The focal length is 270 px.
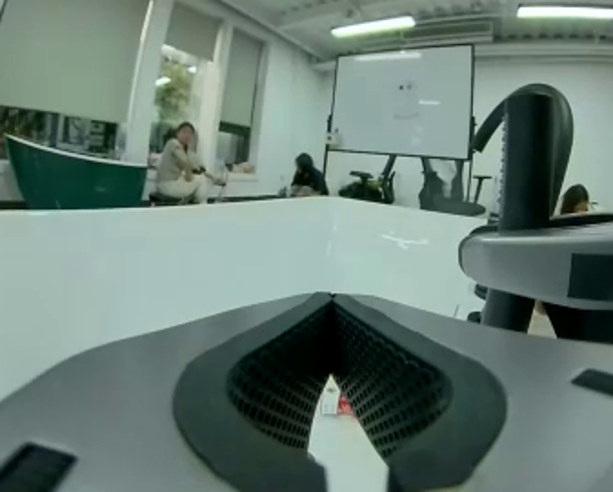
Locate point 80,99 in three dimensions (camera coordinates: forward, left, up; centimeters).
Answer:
(211.4, 235.7, 129.5)

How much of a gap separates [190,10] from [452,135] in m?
3.29

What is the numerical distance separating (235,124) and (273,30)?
149.6cm

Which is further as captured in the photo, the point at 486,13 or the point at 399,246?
the point at 486,13

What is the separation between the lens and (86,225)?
504 millimetres

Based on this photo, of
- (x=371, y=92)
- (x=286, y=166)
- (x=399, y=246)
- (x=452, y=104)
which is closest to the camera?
(x=399, y=246)

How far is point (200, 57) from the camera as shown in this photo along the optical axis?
9.135 feet

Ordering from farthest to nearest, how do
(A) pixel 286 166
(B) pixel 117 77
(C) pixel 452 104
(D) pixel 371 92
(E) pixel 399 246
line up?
(A) pixel 286 166
(B) pixel 117 77
(D) pixel 371 92
(C) pixel 452 104
(E) pixel 399 246

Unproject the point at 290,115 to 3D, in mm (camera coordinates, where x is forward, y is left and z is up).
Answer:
(4066, 293, 2067)

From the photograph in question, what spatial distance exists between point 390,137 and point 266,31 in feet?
9.43

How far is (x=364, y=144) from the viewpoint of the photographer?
2.04 m

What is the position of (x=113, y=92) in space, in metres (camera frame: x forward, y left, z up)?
(2.324, 2.136, 1.488)

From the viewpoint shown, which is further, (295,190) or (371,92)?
(295,190)

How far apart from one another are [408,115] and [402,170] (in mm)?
2001

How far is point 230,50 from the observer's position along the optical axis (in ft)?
9.95

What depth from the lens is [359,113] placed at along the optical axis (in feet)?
6.58

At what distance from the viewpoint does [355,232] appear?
1110 millimetres

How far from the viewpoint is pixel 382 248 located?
3.484 ft

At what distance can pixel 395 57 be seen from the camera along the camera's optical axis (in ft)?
5.62

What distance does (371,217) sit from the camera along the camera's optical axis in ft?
3.49

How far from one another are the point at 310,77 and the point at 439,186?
3.13 m

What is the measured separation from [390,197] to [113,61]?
329.2 cm

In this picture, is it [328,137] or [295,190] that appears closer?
[328,137]
